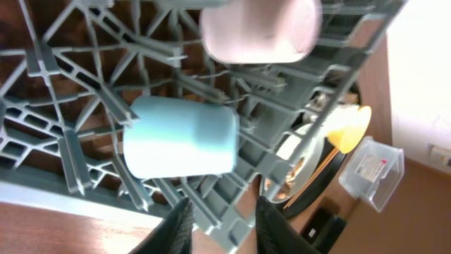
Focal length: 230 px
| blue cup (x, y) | x=179, y=137 |
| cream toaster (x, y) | No cream toaster visible. |
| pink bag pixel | Not in this picture. |
